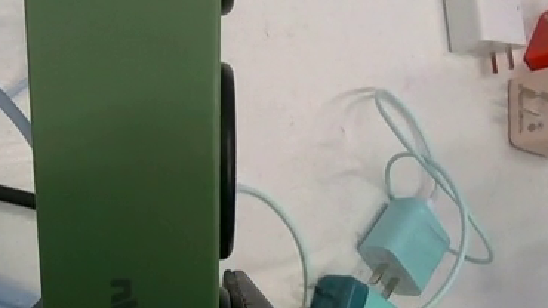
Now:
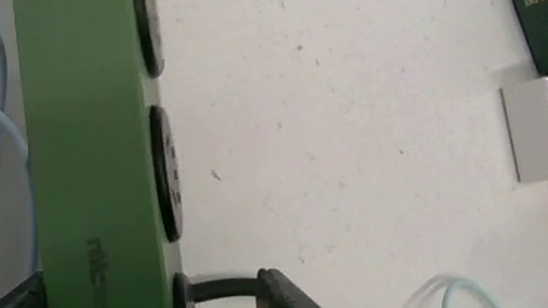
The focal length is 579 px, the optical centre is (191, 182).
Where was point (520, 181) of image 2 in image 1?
[450, 51]
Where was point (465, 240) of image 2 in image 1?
[399, 73]
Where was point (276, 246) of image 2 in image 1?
[248, 15]
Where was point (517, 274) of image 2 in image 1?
[441, 117]
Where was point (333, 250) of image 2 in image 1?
[292, 36]
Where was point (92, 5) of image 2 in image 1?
out of view
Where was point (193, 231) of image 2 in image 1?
out of view
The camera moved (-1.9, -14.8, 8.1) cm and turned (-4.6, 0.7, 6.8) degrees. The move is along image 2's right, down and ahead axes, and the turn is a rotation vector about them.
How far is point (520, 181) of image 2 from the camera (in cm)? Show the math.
Match in image 1: (450, 51)
Lens distortion: small
With the camera's turn undone = (450, 51) rotated by (4.6, -0.7, -6.8) degrees = (427, -28)
Disparity in y = -28 − 181 = -209 px
Pixels from centre = -28 − 182 = -210 px
Depth = (focal length × move down − pixels from centre × move ahead) ÷ disparity = (579 × (-14.8) − (-210) × 8.1) ÷ (-209) = (-8569.2 − (-1701)) ÷ (-209) = -6868.2 ÷ (-209) = 32.9 cm
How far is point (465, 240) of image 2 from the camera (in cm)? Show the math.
Match in image 1: (399, 73)
Lens distortion: small
With the camera's turn undone = (399, 73) rotated by (4.6, -0.7, -6.8) degrees = (378, 1)
Disparity in y = 1 − 240 = -239 px
Pixels from centre = 1 − 182 = -181 px
Depth = (focal length × move down − pixels from centre × move ahead) ÷ disparity = (579 × (-14.8) − (-181) × 8.1) ÷ (-239) = (-8569.2 − (-1466.1)) ÷ (-239) = -7103.1 ÷ (-239) = 29.7 cm
